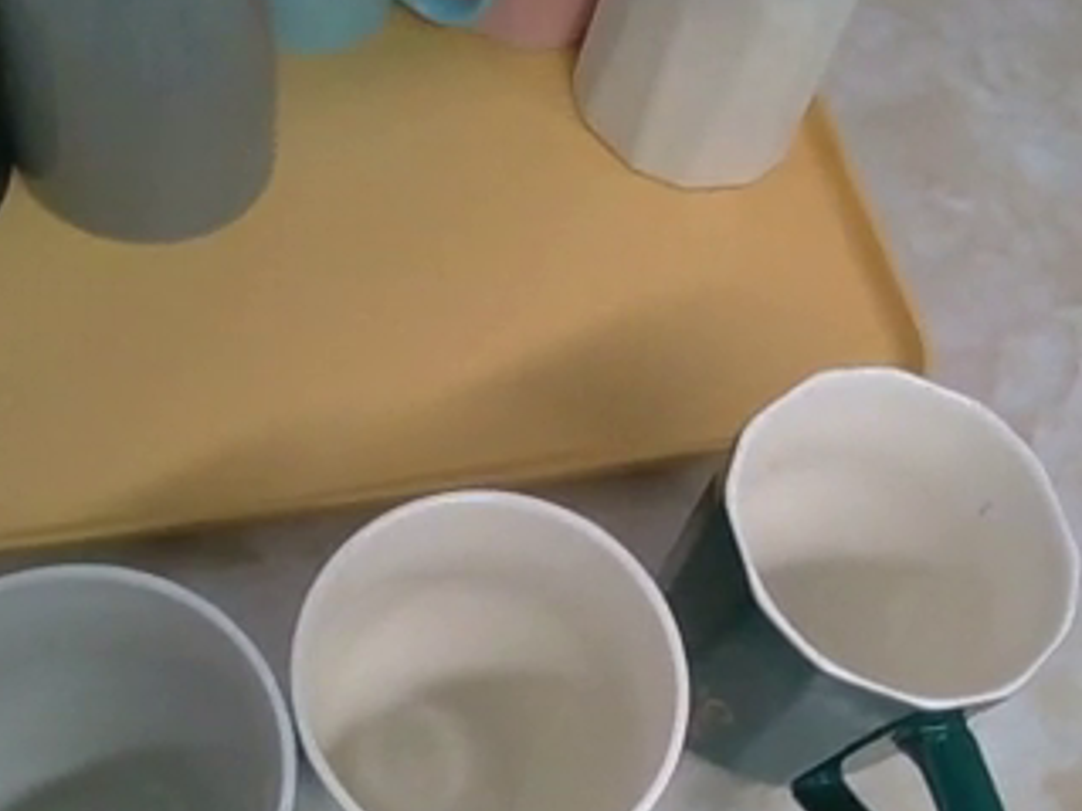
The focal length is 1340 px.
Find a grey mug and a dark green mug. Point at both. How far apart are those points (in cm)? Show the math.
Grey mug: at (133, 25), depth ≈ 34.5 cm
Dark green mug: at (873, 578), depth ≈ 35.8 cm
Offset across the image ≈ 24.2 cm
Depth offset = 35.8 − 34.5 = 1.3 cm
Straight-line distance = √(offset across the image² + depth offset²) = √(24.2² + 1.3²) = 24.2 cm
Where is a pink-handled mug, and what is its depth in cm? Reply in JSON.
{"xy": [486, 670], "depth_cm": 33.3}
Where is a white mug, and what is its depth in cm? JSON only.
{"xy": [72, 731], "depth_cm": 29.7}
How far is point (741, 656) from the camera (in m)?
0.29
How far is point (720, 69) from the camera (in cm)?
42.8
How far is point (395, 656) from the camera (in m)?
0.32
